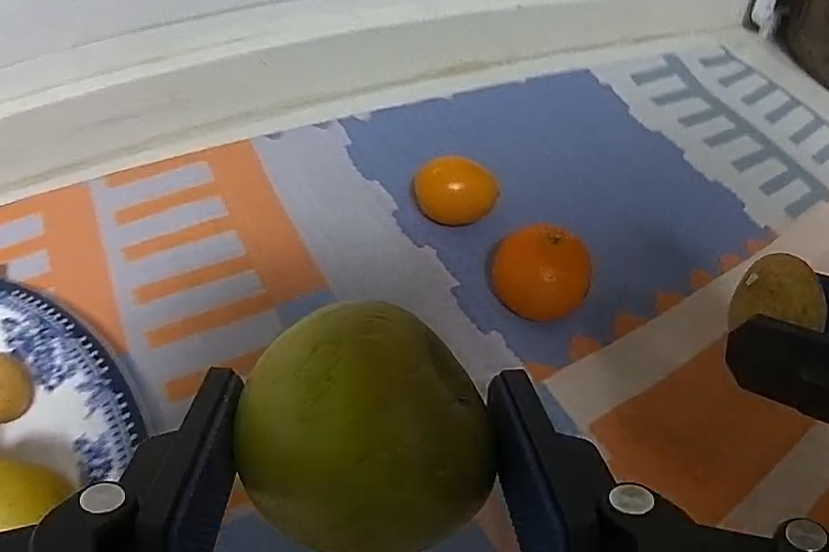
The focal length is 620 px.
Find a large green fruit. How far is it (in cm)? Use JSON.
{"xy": [362, 452], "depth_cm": 8.9}
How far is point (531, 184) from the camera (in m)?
0.309
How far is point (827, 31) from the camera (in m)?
0.421
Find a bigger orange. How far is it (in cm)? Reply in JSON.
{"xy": [539, 272], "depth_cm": 22.9}
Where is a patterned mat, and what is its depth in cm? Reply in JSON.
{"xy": [672, 428], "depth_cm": 20.7}
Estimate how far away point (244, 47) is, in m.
0.316
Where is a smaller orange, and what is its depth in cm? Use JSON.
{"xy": [453, 191], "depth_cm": 26.9}
